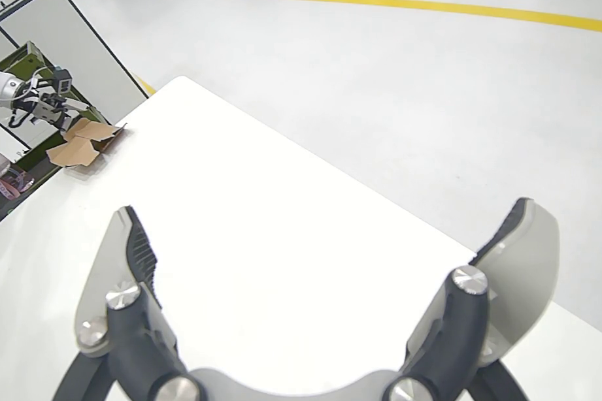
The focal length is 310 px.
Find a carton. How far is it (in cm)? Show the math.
Pixel: (85, 138)
Edge pixels: (60, 166), (102, 123)
Span in the image = √((102 − 60)² + (166 − 123)²) = 60 px
True span ≈ 12.8 cm
Distance = focal length × true span / span in the image = 310 × 12.8 / 60 = 66.1 cm
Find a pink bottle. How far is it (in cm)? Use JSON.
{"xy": [10, 179], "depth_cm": 103.4}
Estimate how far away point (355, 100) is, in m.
1.472
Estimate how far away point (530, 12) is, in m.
1.472
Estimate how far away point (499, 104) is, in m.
1.193
